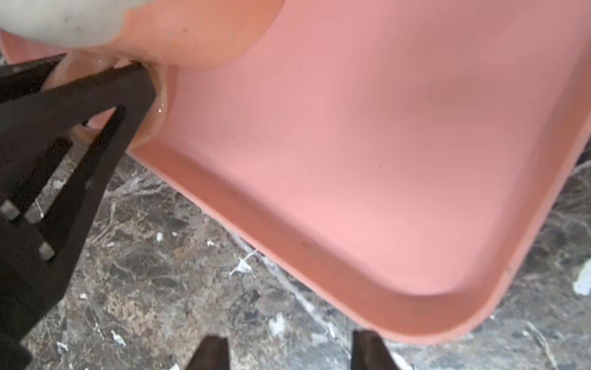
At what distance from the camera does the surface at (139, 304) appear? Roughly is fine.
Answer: 0.22 m.
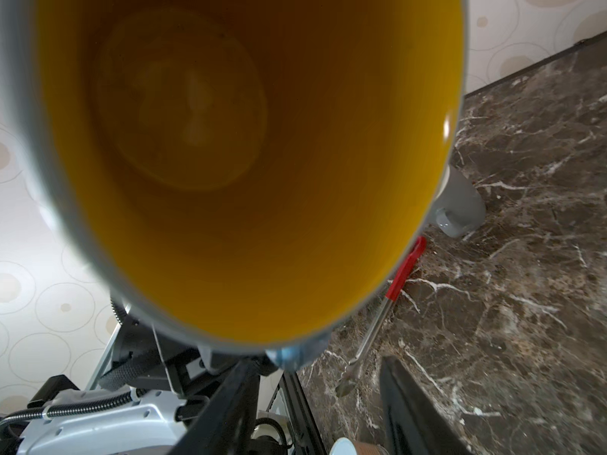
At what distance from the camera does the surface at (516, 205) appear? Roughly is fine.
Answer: 0.33 m.
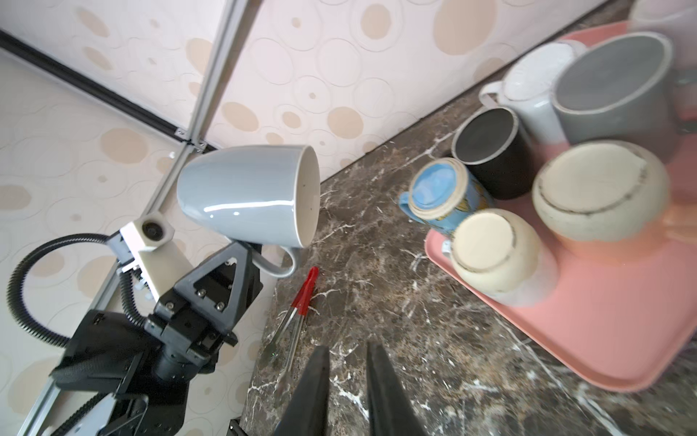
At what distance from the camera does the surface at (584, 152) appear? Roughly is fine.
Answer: 0.22 m.
